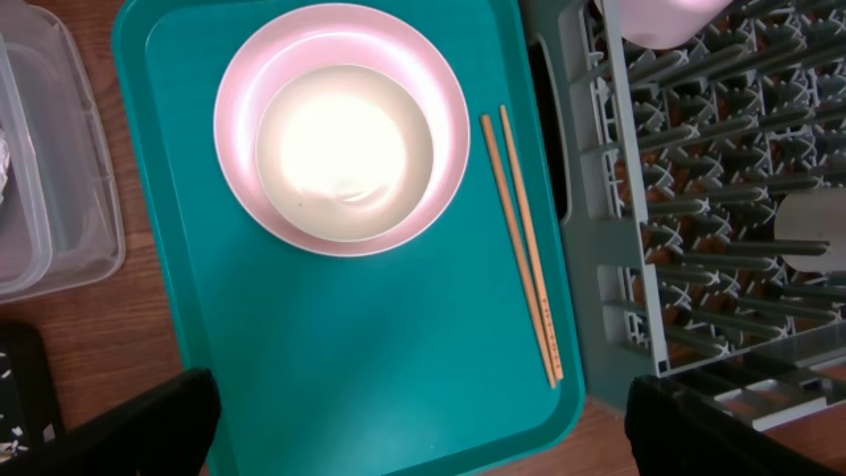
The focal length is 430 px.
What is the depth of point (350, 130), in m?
0.333
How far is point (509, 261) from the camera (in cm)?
36.5
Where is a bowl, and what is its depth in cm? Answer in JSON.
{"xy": [327, 37], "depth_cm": 32.4}
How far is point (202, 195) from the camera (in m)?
0.317
